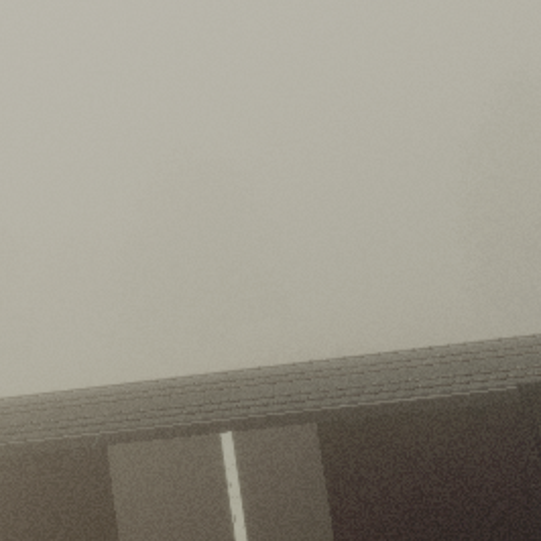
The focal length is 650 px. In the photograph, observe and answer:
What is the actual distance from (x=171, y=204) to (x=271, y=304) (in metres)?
13.1

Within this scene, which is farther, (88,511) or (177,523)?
(177,523)

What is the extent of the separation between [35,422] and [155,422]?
1.82 metres

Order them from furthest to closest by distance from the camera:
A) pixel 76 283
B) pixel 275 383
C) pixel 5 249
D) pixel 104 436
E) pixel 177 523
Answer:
pixel 76 283, pixel 5 249, pixel 177 523, pixel 275 383, pixel 104 436

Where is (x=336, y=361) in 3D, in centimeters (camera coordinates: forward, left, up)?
(1063, -93, -140)

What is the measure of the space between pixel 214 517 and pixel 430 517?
4.65m

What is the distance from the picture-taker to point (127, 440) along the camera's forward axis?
8389mm

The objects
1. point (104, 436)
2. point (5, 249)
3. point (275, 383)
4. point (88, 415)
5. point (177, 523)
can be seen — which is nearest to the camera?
point (104, 436)

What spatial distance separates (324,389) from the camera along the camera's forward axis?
9.05m

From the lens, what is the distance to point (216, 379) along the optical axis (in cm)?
1012

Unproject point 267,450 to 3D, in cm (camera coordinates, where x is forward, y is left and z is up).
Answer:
(1200, 16, -320)

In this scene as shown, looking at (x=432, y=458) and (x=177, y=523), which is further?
(x=177, y=523)

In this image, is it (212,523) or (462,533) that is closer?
(462,533)
